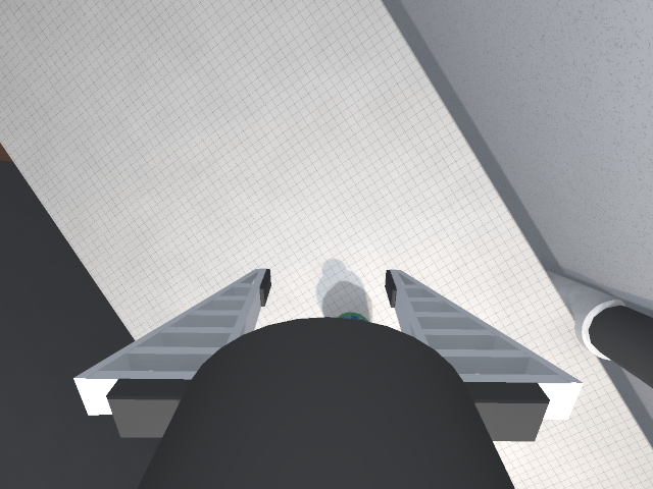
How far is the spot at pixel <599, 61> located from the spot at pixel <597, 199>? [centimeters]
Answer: 17.0 centimeters
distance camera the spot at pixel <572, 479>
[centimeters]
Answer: 52.5 centimeters
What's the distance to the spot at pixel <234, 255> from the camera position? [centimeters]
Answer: 54.6 centimeters
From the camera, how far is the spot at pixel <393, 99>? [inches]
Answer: 19.0 inches
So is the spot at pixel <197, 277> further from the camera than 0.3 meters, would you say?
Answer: yes
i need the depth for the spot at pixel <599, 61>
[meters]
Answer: 0.277 meters
